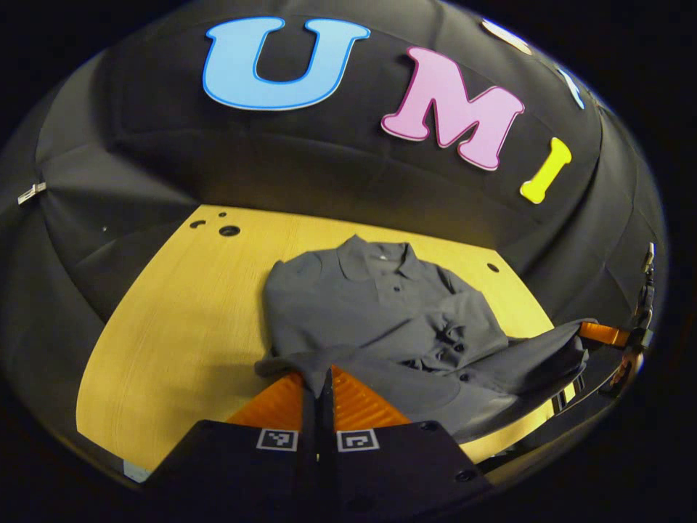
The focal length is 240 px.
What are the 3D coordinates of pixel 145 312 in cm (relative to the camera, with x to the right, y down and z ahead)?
(-33.0, 9.5, 26.6)

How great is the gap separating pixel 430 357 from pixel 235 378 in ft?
0.922

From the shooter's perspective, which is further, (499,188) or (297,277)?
(499,188)

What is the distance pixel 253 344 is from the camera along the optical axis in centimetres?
29.4

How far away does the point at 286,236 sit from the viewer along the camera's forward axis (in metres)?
0.552

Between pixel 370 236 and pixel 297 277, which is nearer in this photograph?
pixel 297 277

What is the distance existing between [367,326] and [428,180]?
0.447 metres

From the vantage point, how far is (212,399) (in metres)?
0.204

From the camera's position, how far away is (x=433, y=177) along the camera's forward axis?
54.4cm

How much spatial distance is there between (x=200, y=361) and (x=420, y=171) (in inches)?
24.76

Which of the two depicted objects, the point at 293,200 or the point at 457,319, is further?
the point at 293,200

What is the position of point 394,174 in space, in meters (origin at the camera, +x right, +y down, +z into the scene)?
(0.119, -0.243, 0.536)

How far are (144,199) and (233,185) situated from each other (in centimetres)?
27.3

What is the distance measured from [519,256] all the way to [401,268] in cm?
65.1

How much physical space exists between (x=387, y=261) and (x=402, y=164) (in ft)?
0.896

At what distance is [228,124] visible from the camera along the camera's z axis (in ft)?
1.214

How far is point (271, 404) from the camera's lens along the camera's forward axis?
0.287 feet

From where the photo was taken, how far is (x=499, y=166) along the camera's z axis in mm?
512

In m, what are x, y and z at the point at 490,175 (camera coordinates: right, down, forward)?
(0.414, -0.277, 0.536)

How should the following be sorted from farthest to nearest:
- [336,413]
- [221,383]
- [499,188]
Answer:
[499,188] > [221,383] > [336,413]

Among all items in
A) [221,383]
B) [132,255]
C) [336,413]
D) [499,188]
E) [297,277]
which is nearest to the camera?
[336,413]

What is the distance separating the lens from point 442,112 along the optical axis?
1.298ft

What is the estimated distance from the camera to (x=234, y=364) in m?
0.258
